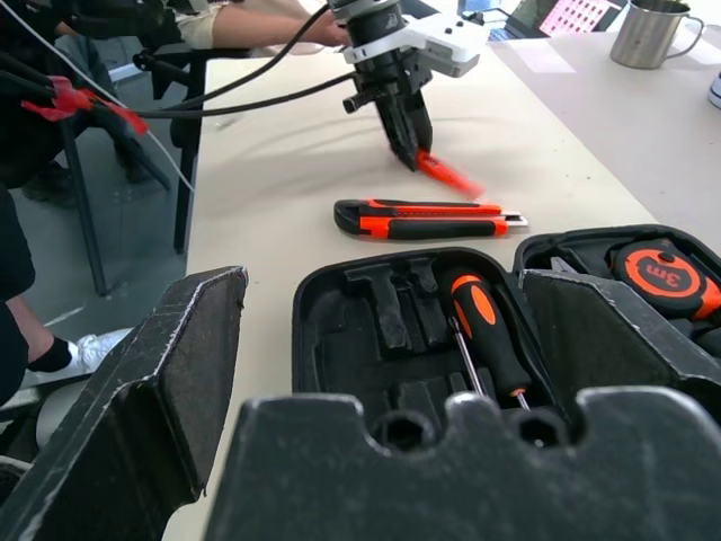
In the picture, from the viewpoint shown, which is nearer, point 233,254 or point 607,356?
point 607,356

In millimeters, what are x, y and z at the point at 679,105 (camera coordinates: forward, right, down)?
(528, 379, -188)

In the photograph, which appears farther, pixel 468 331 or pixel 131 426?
pixel 468 331

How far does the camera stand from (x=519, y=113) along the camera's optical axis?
50.9cm

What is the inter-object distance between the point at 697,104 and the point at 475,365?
496 mm

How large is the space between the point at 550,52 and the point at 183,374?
725 mm

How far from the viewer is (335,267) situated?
29.5 cm

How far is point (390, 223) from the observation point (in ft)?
1.148

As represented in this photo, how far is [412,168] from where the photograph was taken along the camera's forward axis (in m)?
0.420

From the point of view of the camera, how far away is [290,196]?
39.8 centimetres

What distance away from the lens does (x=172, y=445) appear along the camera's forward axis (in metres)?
0.063

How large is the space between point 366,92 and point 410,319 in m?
0.212

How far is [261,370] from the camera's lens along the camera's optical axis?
0.277 metres

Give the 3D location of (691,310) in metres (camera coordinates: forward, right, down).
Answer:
(0.278, 0.207, 0.028)

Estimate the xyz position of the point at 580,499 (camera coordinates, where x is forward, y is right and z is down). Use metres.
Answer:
(0.039, 0.020, 0.021)

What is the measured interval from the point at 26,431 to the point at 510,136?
1.694 feet

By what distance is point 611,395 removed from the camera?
51 millimetres

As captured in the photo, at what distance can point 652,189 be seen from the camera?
0.408 m

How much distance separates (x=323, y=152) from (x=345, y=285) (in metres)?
0.194

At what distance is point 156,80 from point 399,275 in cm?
101.4

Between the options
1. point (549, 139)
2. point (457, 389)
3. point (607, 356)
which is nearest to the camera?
point (607, 356)

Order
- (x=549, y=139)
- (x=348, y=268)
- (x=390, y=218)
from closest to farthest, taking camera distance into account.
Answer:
(x=348, y=268), (x=390, y=218), (x=549, y=139)

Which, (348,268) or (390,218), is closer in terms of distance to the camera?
(348,268)
